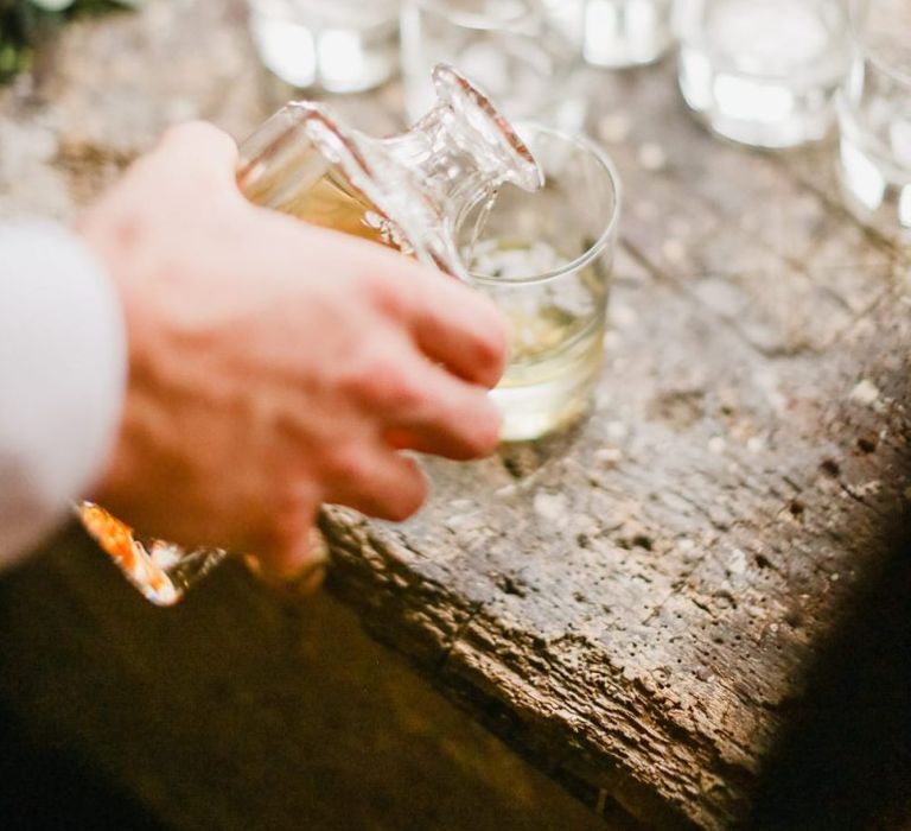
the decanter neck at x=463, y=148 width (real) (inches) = 1.7
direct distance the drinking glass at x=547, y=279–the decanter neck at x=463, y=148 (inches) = 2.3
